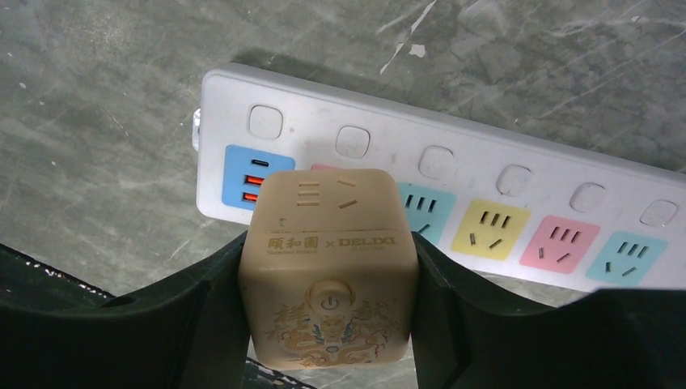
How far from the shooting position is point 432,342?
9.9 cm

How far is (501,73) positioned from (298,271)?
0.491 feet

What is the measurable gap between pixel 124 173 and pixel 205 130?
0.081 m

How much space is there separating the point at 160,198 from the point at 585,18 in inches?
9.95

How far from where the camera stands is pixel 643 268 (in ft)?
0.663

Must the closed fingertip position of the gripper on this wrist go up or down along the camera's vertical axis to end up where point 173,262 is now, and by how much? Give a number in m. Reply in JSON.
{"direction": "down", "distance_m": 0.029}

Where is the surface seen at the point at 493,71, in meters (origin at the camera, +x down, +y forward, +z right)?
(-0.063, 0.181, 0.075)

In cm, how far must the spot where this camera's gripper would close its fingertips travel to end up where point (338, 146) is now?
4.5

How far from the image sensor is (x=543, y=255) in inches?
7.78

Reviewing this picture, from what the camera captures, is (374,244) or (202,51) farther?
(202,51)

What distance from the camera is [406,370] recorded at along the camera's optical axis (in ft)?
0.949

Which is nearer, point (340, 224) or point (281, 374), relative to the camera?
point (340, 224)

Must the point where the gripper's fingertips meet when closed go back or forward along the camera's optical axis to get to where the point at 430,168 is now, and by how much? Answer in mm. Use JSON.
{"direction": "forward", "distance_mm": 22}

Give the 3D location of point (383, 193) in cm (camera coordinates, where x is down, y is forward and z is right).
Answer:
(0.0, 13.0, 1.3)

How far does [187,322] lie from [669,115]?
0.826 feet

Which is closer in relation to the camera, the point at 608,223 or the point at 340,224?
the point at 340,224

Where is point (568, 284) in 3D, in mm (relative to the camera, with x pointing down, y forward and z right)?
(54, 207, 130)

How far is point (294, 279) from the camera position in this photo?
0.103 metres

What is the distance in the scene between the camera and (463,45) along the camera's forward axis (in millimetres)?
176

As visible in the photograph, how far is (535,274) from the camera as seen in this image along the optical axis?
0.203 m

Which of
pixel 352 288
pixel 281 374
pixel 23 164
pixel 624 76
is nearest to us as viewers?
pixel 352 288

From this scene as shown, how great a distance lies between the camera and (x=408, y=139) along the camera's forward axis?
167 millimetres

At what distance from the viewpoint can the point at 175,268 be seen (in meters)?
0.241

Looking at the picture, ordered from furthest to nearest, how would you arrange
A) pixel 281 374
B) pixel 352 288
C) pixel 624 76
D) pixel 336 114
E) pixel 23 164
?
1. pixel 281 374
2. pixel 23 164
3. pixel 624 76
4. pixel 336 114
5. pixel 352 288

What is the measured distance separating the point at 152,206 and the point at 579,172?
244 mm

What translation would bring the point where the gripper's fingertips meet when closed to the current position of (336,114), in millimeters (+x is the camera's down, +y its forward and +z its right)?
(-55, 12, 0)

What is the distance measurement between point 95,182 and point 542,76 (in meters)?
0.262
